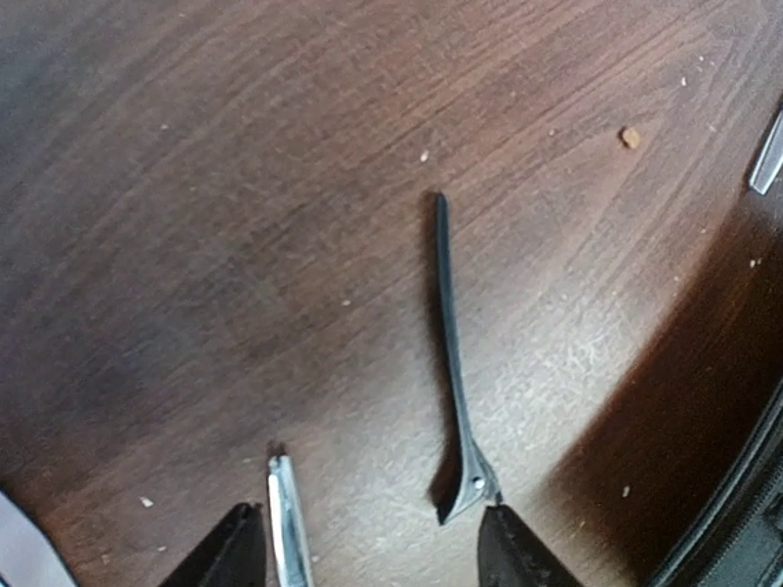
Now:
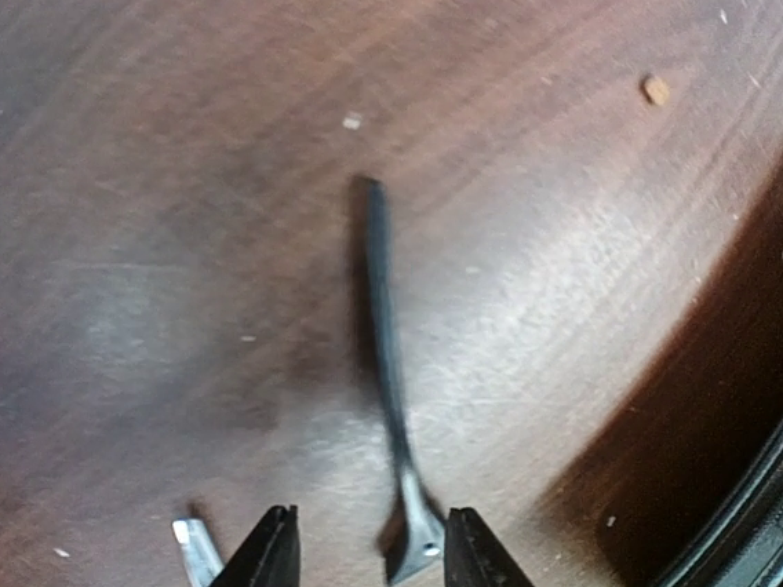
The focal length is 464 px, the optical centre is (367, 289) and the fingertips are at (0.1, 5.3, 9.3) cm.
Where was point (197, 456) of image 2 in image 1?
[293, 401]
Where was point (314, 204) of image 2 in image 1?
[399, 209]
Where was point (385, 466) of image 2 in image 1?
[442, 413]
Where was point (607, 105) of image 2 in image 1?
[595, 149]
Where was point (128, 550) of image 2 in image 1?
[214, 496]
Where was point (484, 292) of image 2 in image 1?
[513, 278]
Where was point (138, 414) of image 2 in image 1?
[251, 363]
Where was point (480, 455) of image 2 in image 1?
[515, 411]
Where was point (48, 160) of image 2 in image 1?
[206, 165]
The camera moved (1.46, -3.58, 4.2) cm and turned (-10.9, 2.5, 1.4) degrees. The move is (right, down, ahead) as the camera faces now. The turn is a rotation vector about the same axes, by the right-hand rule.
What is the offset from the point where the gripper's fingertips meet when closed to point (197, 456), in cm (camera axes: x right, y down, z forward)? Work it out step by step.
Same point in image 1: (293, 401)
Lens distortion: too large to triangulate
Estimated depth ~ 11.3 cm
Right of the camera ~ -4.5 cm
Down from the camera ~ 4.5 cm
From the fingertips = (right, down, depth) - fingertips = (-4.5, 4.5, 11.3) - (0.1, 5.3, 9.3) = (-4.6, -0.8, 2.0) cm
Would the fingertips close on that exact spot? no
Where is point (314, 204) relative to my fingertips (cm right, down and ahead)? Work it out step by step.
Same point in image 1: (399, 209)
Lens distortion: small
Corrected for the turn = (399, 209) rotated by (10.9, -2.5, -1.4) degrees = (377, 114)
Parallax in y = 114 - 204 = -90 px
Pixels from centre = 114 - 289 = -175 px
Depth = (focal length * move down - pixels from centre * move ahead) / parallax = (464 * (-3.58) - (-175) * 4.2) / (-90) = (-1661.12 - (-735)) / (-90) = -926.12 / (-90) = 10.3 cm
Right of the camera = (x - centre x) * depth / focal length = (314 - 367) * 10.3 / 464 = -1.2 cm
Down from the camera = (y - centre y) * depth / focal length = (204 - 289) * 10.3 / 464 = -1.9 cm
From the fingertips = (right, down, depth) - fingertips = (-1.2, -1.9, 10.3) - (0.1, 5.3, 9.3) = (-1.3, -7.2, 1.0) cm
Would the fingertips close on that exact spot? no
